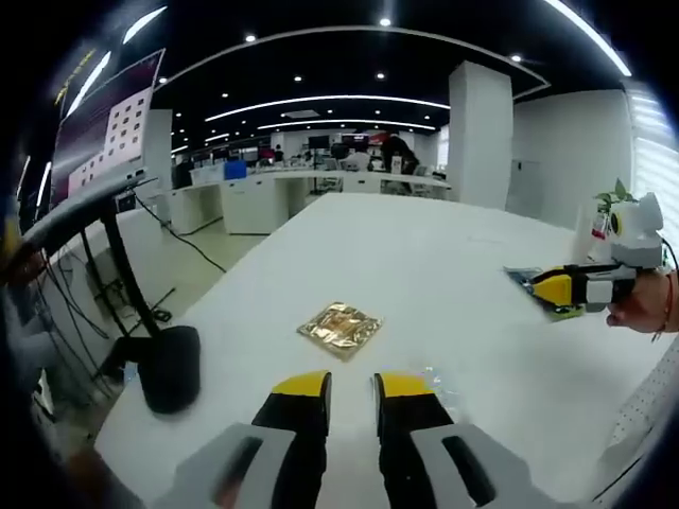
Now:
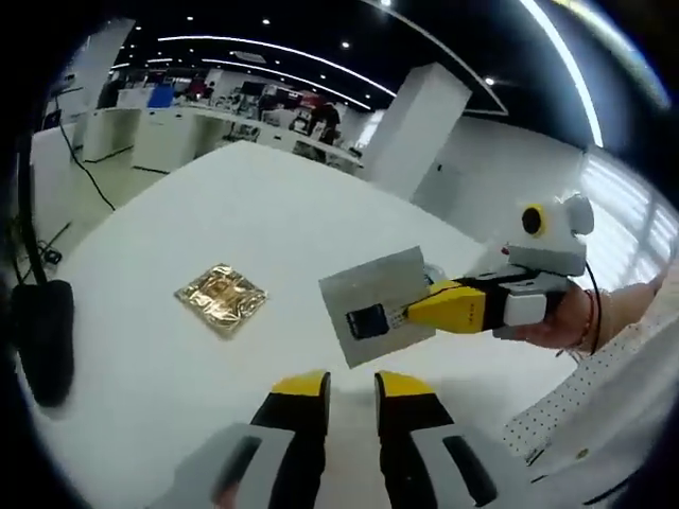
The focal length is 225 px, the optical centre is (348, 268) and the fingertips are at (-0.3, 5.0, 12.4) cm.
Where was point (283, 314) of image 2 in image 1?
[397, 337]
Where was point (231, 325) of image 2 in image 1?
[350, 349]
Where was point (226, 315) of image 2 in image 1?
[344, 342]
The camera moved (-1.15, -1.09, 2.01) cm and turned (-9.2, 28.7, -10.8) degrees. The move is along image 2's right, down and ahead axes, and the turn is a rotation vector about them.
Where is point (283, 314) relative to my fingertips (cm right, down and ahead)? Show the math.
In image 1: (397, 337)
Lens distortion: too large to triangulate
Depth ≈ 18.6 cm
Right of the camera ≈ -5.6 cm
Down from the camera ≈ 4.0 cm
Offset = (right, down, depth) - fingertips = (-5.6, 4.0, 18.6) - (-0.3, 5.0, 12.4) = (-5.3, -1.0, 6.2) cm
Would the fingertips close on that exact spot? no
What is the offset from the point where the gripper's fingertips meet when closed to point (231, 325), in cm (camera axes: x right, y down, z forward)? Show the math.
In image 1: (350, 349)
Lens distortion: too large to triangulate
Depth ≈ 15.0 cm
Right of the camera ≈ -8.9 cm
Down from the camera ≈ 4.3 cm
Offset = (right, down, depth) - fingertips = (-8.9, 4.3, 15.0) - (-0.3, 5.0, 12.4) = (-8.6, -0.7, 2.6) cm
Would the fingertips close on that exact spot? no
